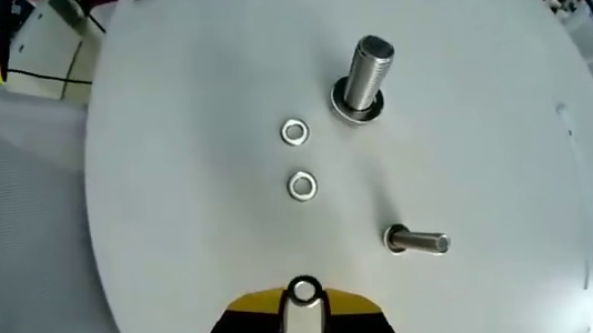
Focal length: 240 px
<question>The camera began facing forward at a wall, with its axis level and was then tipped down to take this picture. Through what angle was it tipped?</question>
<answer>76 deg</answer>
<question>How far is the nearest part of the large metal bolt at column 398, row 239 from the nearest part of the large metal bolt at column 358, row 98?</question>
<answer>7 cm</answer>
